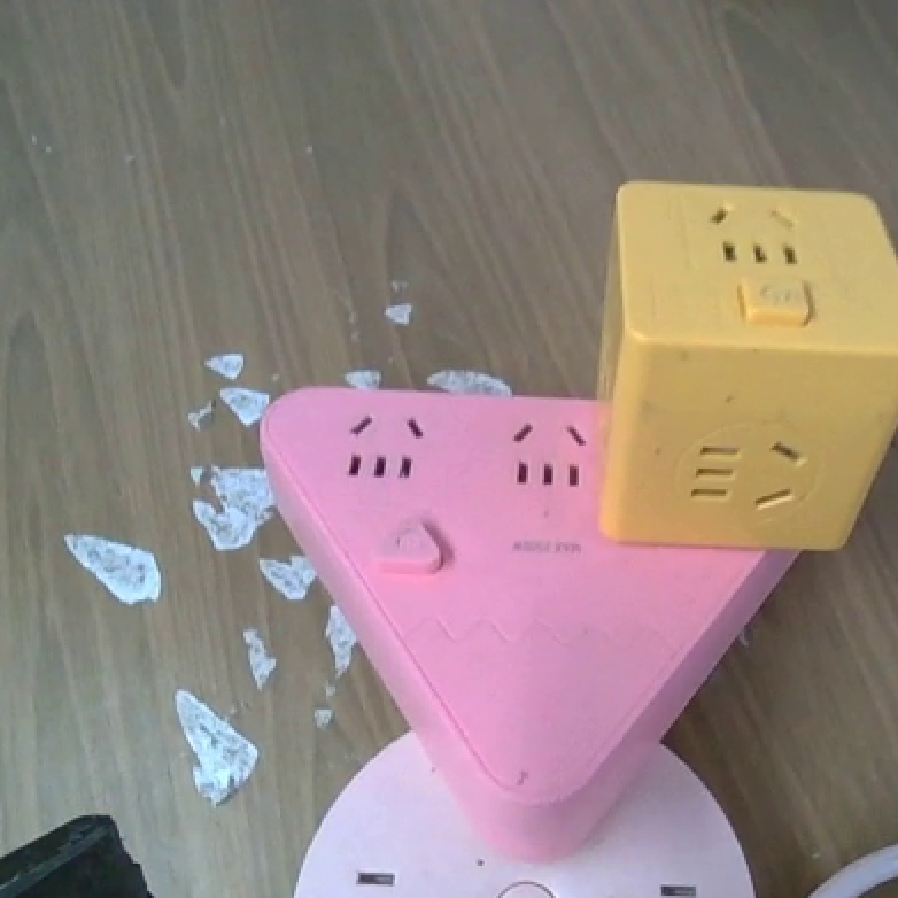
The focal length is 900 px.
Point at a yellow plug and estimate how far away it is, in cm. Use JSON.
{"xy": [761, 331], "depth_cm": 16.8}
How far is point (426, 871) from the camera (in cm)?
19.6
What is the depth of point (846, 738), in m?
0.24
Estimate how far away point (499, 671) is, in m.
0.19
